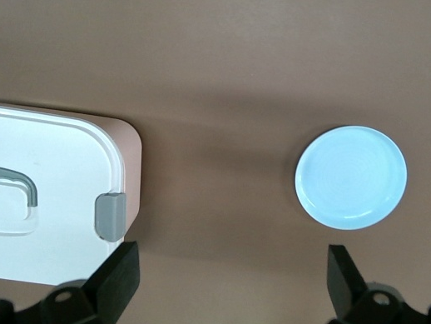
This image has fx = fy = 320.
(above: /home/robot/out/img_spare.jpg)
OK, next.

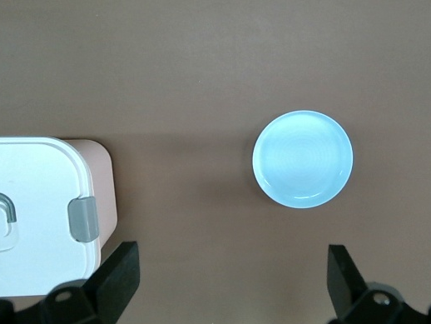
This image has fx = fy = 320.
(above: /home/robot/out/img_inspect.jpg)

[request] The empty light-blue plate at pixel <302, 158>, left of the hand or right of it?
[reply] right
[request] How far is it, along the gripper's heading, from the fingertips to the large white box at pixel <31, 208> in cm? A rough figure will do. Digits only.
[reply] 28
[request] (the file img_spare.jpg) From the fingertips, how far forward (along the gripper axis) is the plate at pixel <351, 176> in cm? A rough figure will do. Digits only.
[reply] 38
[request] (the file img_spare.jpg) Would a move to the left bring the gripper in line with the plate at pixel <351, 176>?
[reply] No.
